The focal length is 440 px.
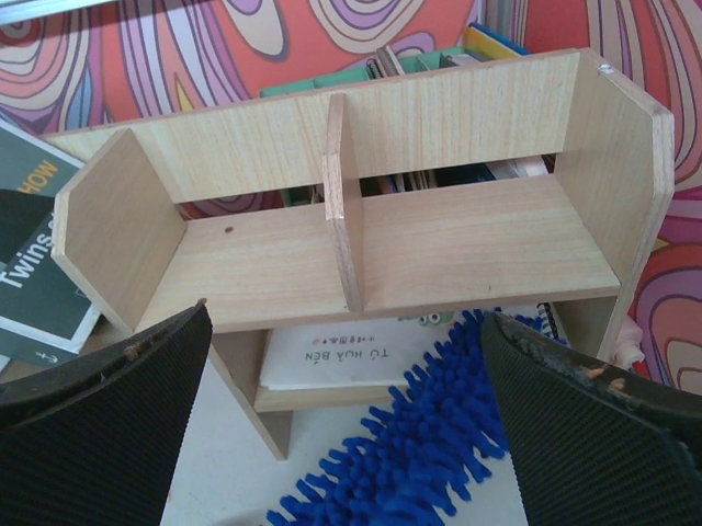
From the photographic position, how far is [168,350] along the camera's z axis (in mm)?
115

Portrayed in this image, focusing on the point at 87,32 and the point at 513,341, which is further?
the point at 87,32

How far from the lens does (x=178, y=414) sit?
0.122 metres

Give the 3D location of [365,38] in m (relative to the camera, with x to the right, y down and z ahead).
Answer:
(0.023, -0.334, 0.629)

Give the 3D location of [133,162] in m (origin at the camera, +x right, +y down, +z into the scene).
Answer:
(-0.185, -0.090, 0.369)

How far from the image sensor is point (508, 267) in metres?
0.327

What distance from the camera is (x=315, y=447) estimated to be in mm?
511

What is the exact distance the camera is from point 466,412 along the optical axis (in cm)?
28.1

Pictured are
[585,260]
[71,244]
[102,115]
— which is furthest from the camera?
[102,115]

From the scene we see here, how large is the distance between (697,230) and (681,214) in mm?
20

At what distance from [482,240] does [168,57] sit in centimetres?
51.7

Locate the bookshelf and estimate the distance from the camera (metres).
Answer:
(439, 241), 0.361 metres

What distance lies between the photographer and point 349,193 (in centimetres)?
30.3

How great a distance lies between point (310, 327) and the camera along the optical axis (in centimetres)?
46.6

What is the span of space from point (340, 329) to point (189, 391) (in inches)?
12.94

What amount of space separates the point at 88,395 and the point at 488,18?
0.695 m

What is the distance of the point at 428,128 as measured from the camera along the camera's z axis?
36.3 cm

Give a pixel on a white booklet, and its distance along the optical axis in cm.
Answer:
(362, 351), 43.1 cm

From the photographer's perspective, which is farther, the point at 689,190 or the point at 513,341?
the point at 689,190
